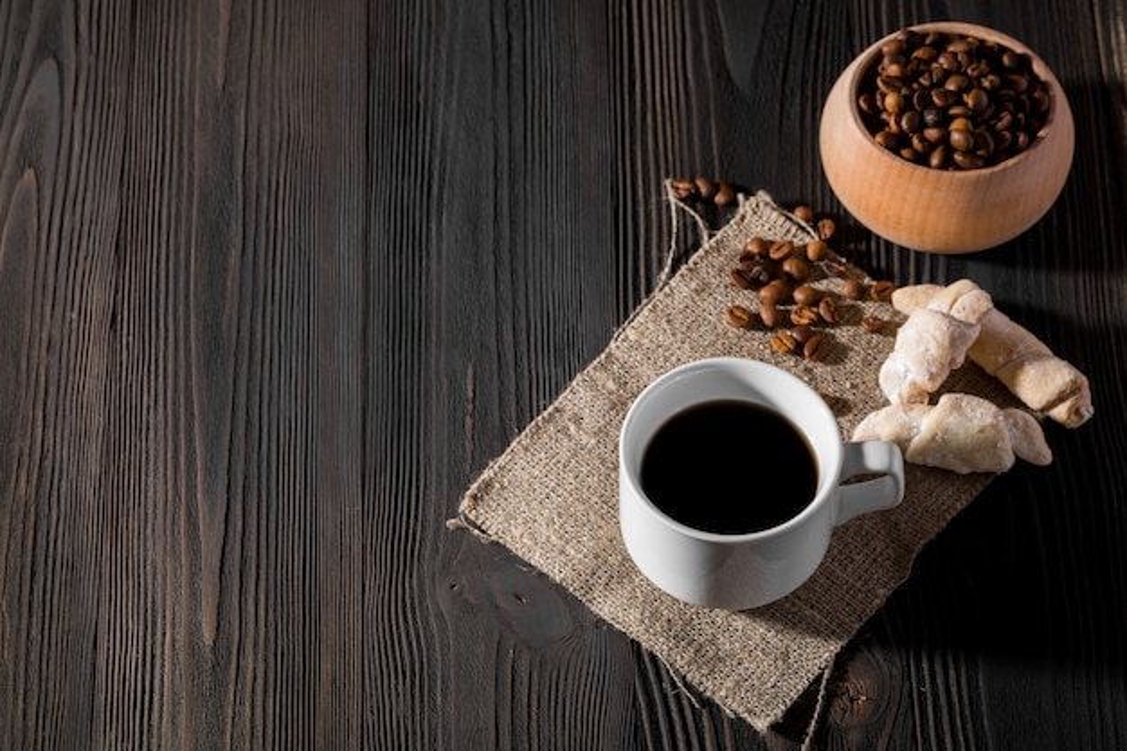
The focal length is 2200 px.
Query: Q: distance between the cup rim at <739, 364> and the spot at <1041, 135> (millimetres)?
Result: 165 mm
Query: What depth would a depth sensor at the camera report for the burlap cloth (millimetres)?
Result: 842 mm
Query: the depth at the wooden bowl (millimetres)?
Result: 843 mm
